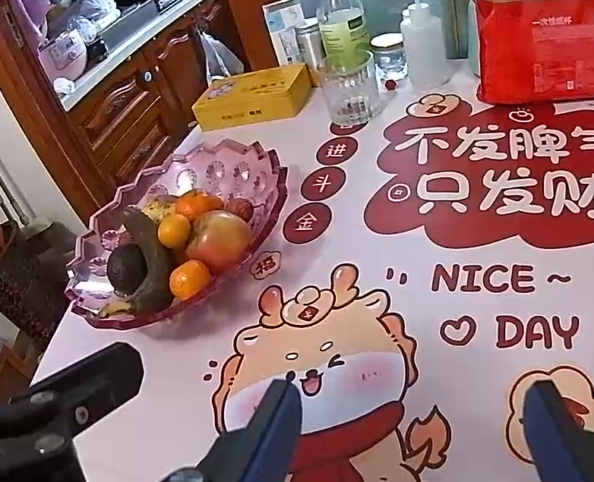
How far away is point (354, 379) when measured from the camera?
14.34 inches

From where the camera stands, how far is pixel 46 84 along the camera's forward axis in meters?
1.152

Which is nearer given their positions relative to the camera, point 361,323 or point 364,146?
point 361,323

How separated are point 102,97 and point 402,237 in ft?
4.440

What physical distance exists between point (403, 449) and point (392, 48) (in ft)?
1.919

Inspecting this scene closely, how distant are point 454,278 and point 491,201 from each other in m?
0.109

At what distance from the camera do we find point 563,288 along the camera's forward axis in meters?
0.353

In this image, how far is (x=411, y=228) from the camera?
1.519 feet

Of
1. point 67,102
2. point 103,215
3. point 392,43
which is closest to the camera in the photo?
point 103,215

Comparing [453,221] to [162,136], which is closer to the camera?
[453,221]

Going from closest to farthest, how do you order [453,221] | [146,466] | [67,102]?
1. [146,466]
2. [453,221]
3. [67,102]

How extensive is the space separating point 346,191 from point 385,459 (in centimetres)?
31.6

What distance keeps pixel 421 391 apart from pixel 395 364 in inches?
1.32

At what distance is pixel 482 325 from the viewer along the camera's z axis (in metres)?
0.357

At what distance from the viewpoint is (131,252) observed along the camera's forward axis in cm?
47.4

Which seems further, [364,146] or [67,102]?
[67,102]

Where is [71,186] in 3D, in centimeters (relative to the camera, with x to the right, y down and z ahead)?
(-70.8, -17.2, 131.7)

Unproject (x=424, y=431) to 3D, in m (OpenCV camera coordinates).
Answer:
(0.090, 0.141, 0.312)

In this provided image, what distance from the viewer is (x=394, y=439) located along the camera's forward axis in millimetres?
316

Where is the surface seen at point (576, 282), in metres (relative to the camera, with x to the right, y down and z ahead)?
(0.242, 0.035, 0.351)

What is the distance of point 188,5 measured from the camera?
1.816 metres

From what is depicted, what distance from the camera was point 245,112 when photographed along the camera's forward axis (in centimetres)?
72.8

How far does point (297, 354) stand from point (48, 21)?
68.91 inches
